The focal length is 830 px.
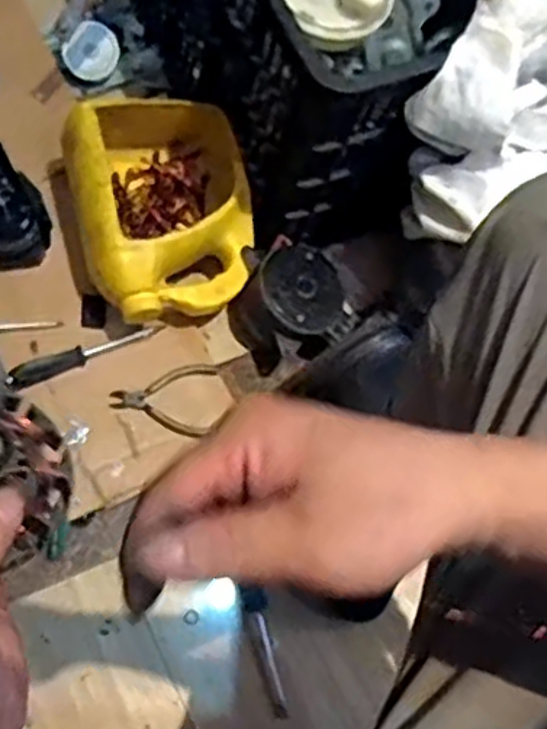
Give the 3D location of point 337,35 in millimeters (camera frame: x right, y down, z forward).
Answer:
(55, -296, 802)

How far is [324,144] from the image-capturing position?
0.82 metres

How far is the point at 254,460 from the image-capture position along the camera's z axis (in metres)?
0.28

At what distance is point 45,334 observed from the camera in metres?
0.86

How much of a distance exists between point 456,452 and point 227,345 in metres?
0.65

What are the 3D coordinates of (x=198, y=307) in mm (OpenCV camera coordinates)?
(-79, -57, 867)

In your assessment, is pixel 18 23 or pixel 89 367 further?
pixel 18 23

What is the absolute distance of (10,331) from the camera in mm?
856

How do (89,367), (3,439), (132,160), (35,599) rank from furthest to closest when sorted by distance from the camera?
(132,160) > (89,367) > (35,599) > (3,439)

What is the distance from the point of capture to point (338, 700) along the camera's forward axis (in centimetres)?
80.0

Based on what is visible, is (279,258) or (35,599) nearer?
(35,599)

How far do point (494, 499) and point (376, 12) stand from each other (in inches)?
24.70

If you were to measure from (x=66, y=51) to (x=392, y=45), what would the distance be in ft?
1.21

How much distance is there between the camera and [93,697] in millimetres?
743

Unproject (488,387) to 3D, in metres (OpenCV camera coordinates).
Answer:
(0.119, 0.014, 0.481)

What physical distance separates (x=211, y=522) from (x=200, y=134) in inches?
27.95

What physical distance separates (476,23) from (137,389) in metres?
0.46

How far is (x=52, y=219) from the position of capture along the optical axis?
0.92m

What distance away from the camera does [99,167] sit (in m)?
0.84

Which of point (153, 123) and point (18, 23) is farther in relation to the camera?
point (18, 23)

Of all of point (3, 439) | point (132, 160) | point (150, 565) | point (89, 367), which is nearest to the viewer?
point (150, 565)

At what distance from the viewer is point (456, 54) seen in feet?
2.51

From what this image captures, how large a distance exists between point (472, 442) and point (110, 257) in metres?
0.58
